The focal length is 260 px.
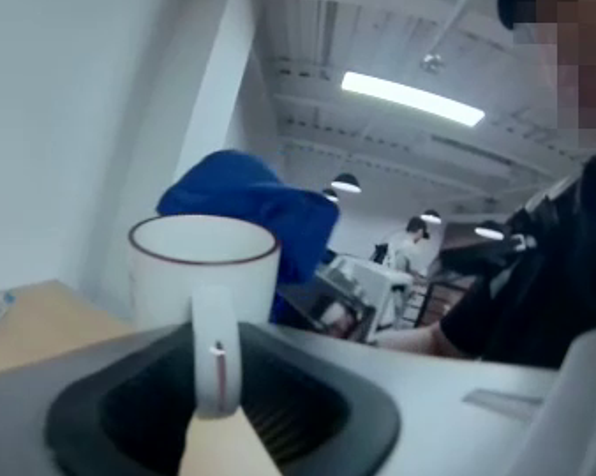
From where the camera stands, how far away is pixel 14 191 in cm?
47.1

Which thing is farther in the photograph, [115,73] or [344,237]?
[344,237]

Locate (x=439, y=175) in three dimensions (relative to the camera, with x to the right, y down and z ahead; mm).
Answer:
(2398, -950, 4454)

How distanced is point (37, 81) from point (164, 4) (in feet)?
2.46

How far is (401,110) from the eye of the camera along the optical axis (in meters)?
3.13

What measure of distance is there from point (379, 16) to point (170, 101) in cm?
194.5

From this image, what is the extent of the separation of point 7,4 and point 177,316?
2.857 feet

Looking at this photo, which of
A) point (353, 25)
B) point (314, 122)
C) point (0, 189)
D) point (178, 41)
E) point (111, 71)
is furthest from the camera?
point (314, 122)

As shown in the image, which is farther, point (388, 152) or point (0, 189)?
point (388, 152)

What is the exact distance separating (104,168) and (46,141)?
1.025ft

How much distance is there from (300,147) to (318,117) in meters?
0.78

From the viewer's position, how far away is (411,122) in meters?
3.20

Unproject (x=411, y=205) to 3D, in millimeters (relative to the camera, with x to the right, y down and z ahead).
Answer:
(2071, -540, 4986)

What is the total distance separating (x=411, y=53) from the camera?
2213 millimetres

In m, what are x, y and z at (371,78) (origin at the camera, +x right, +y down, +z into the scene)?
(0.605, -1.131, 1.830)

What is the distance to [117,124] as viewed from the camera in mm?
820

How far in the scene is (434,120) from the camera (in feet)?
10.39

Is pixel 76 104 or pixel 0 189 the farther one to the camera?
pixel 76 104

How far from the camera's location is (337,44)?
7.509 feet

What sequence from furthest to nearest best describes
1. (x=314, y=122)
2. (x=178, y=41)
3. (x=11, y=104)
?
1. (x=314, y=122)
2. (x=178, y=41)
3. (x=11, y=104)

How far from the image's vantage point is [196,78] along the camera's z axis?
0.98m

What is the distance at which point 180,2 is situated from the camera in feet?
2.96

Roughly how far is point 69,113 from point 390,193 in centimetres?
501.9
